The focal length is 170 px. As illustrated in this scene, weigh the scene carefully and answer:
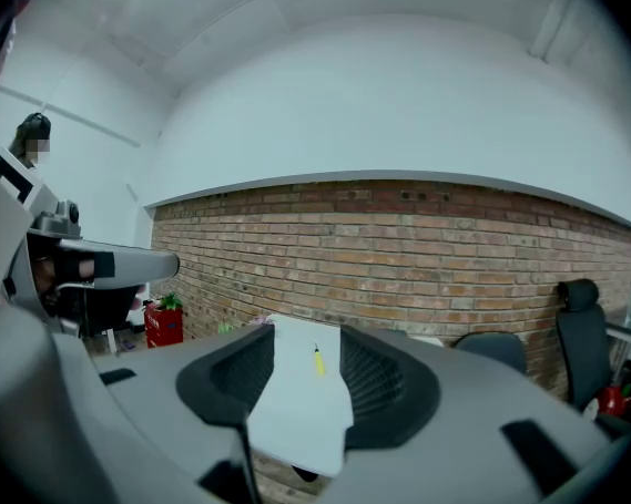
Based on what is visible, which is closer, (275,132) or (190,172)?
(275,132)

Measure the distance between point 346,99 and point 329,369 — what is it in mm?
1096

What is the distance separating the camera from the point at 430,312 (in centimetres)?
62.1

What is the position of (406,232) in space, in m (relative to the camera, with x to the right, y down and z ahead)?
(0.390, -0.083, 0.670)

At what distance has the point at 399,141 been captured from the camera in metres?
0.556

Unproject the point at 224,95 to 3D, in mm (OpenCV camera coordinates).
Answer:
(-723, -1252, 924)

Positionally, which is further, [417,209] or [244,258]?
[244,258]

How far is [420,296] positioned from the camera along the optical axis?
639mm

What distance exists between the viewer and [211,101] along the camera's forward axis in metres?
0.979

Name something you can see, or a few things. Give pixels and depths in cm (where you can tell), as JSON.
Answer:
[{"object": "screwdriver", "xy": [317, 362], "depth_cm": 45.8}, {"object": "table", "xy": [302, 411]}]

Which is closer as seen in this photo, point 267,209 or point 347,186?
point 347,186

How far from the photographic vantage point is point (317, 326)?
0.736 metres

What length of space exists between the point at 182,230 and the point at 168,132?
4.158ft

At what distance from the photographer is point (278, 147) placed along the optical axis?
28.35 inches

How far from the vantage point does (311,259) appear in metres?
0.796

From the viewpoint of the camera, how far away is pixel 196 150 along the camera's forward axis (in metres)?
0.950

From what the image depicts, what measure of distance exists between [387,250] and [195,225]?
1288 millimetres

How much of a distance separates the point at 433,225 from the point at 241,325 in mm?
1125
